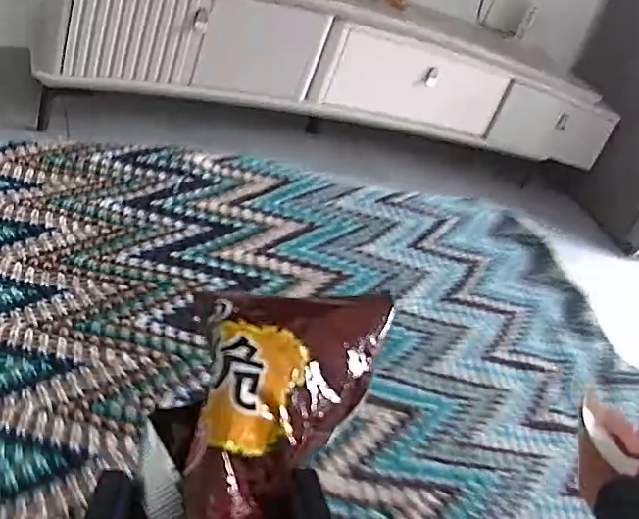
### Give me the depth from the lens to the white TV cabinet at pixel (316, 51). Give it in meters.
1.36

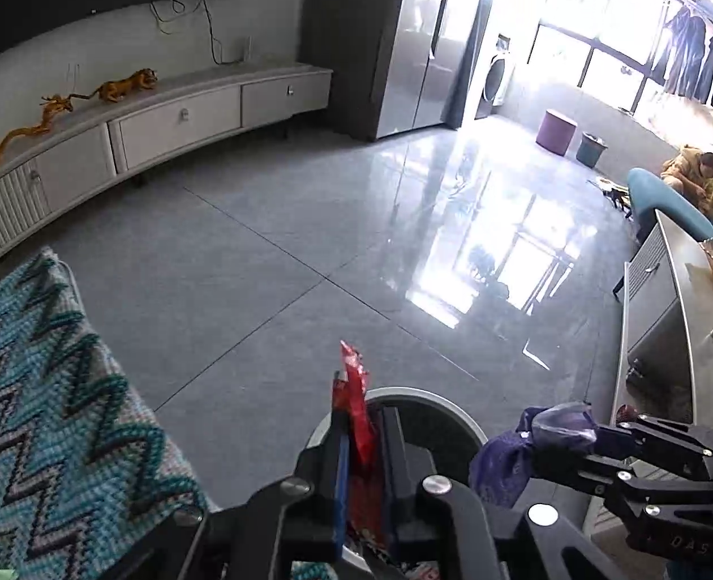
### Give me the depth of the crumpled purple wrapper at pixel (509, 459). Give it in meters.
0.14

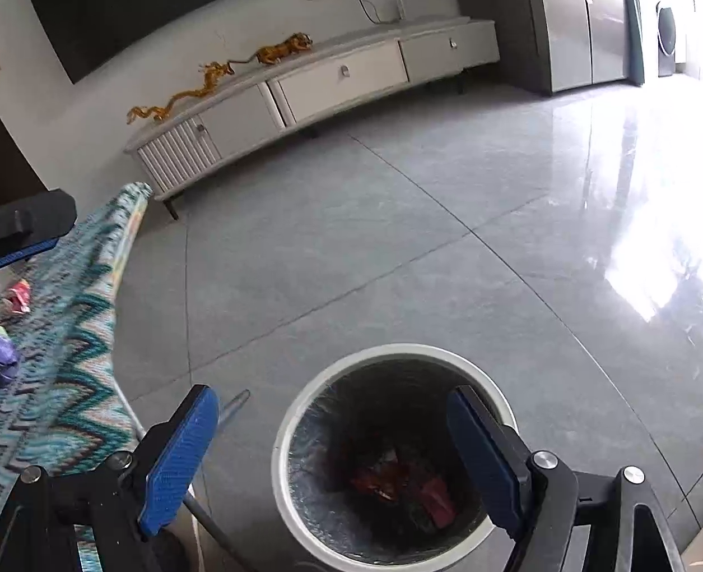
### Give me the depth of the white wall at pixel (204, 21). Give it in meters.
1.06

